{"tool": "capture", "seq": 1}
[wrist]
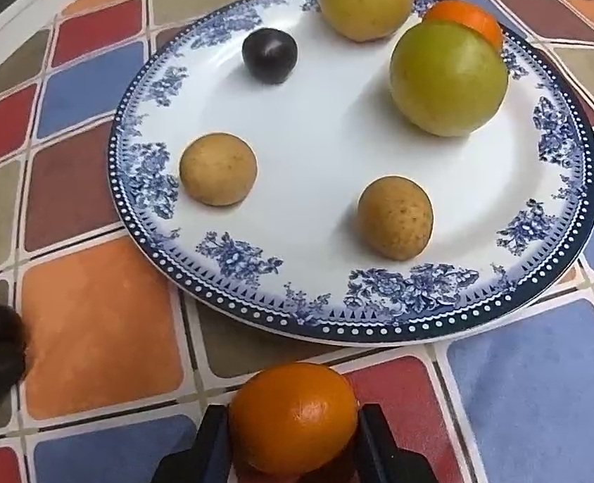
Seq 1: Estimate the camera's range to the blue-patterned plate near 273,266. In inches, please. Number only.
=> 5.6
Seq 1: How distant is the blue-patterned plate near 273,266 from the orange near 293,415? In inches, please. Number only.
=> 2.2
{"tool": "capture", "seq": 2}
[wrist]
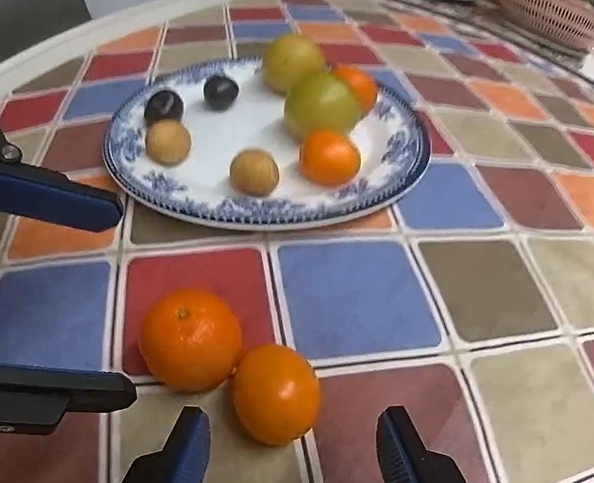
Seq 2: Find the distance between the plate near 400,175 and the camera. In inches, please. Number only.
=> 9.8
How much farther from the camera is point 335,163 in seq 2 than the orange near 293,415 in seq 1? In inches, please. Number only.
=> 5.4
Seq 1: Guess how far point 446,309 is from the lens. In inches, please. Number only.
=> 5.0
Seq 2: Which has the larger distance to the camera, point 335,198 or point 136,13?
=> point 136,13
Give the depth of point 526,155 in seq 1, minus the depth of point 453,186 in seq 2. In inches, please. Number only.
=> -4.1
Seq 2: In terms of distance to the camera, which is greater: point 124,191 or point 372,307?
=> point 124,191
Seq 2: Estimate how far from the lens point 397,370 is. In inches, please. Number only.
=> 6.9
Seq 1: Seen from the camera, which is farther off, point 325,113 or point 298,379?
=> point 325,113
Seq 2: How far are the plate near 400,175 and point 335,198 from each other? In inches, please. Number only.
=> 1.8
